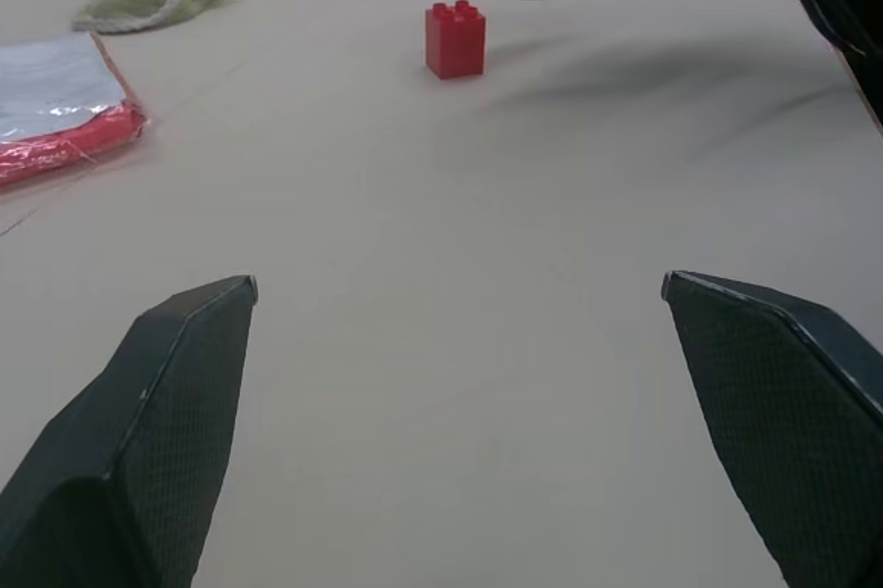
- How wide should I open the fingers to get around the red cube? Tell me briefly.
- About 1.6 in across.
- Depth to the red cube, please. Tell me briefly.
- About 15.2 in from the camera.
